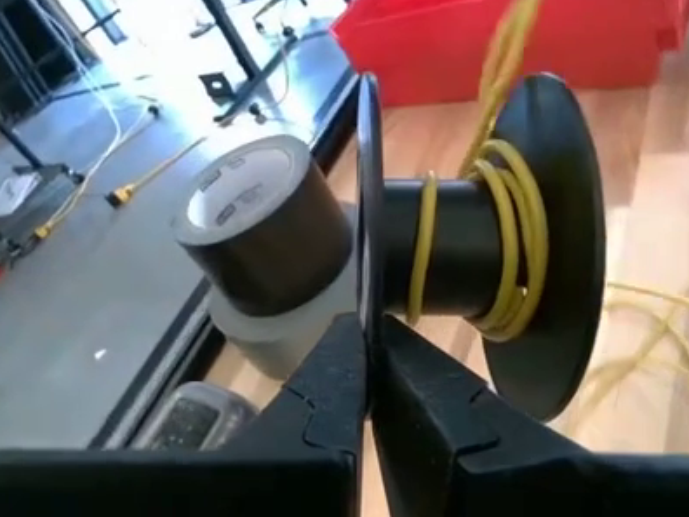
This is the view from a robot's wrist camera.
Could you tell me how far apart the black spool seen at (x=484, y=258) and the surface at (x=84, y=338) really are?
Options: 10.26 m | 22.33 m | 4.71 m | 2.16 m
2.16 m
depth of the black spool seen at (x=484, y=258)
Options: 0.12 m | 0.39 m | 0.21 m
0.12 m
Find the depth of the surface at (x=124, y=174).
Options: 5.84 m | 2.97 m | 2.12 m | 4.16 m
2.97 m
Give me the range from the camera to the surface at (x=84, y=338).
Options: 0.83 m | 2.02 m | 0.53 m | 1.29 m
2.02 m
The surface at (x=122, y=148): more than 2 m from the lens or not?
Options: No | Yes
Yes
